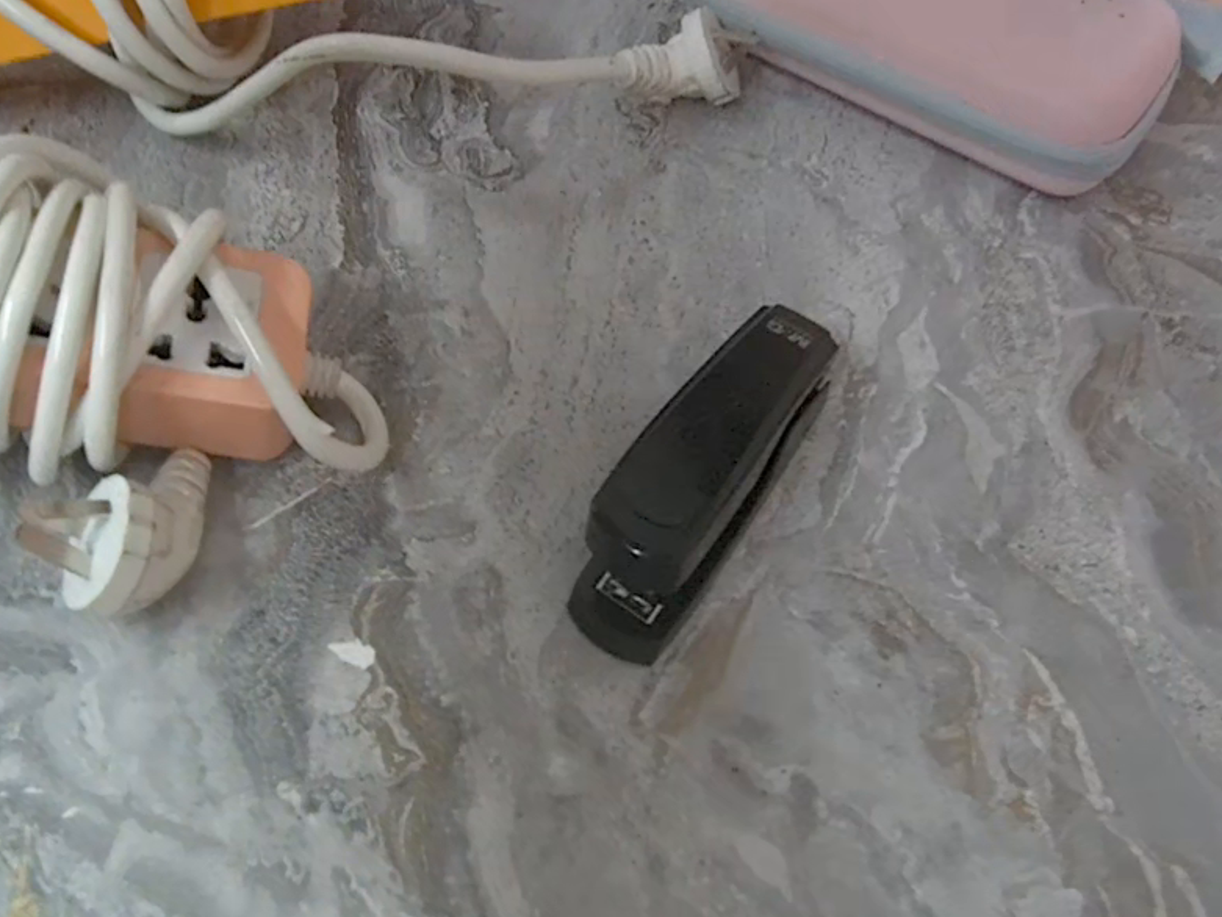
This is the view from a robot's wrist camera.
**Given the black stapler and the pink case, return the one closer to the camera.**
Of the black stapler and the pink case, the shallower in depth is the black stapler.

**How long is the black stapler at its longest point? In inches, please. No need to be exact.**
Physically, the black stapler is about 4 inches in length.

**Please check if the black stapler's width goes beyond 0.83 inches.**
yes

